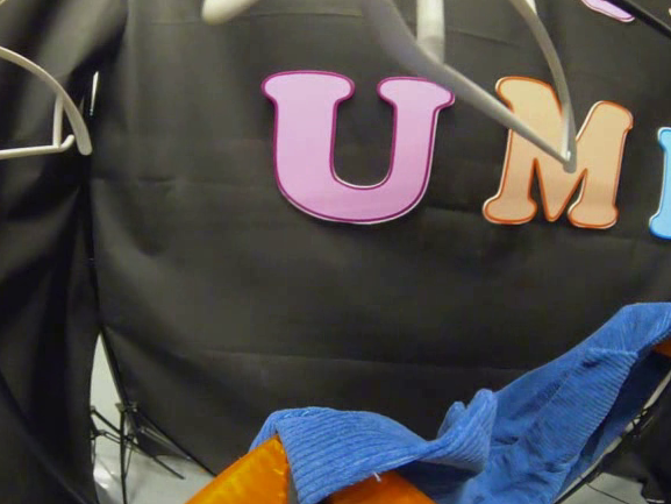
* **point (104, 326) distance from point (570, 340) (inches):** 39.6
* **point (104, 326) depth (from camera) (inches):** 26.4
* **point (226, 146) camera range (inches):** 22.7
* **farther of point (348, 83) and point (570, 340):** point (570, 340)
* **point (504, 298) depth from viewpoint (inches):** 25.3
